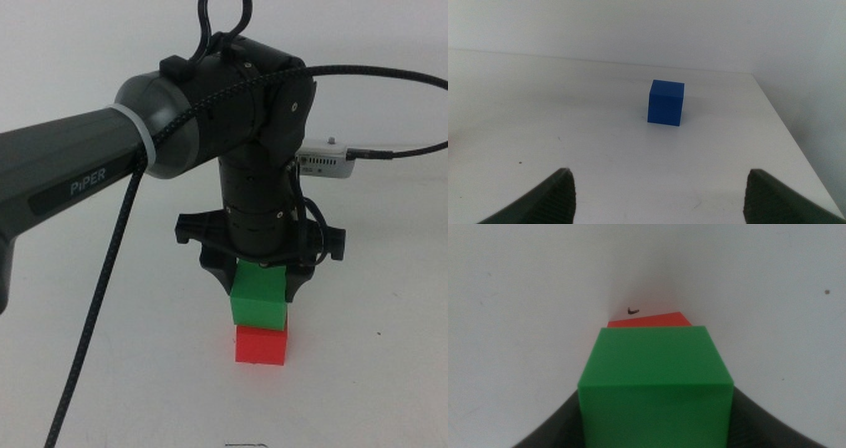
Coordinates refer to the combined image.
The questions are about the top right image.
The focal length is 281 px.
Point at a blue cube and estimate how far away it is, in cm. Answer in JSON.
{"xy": [665, 102], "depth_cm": 42.2}
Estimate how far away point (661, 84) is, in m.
0.451
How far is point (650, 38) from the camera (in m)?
0.622
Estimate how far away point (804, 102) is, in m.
0.655
